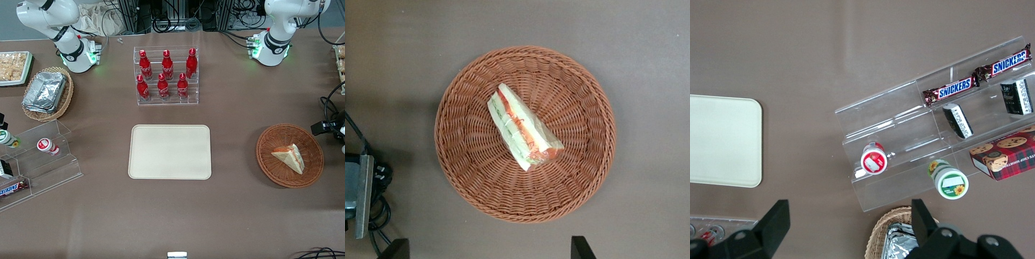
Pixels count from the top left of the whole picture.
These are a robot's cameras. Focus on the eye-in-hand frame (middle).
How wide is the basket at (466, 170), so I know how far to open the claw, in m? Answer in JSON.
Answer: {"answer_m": 0.291}
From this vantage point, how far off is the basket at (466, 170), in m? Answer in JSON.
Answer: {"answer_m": 0.492}
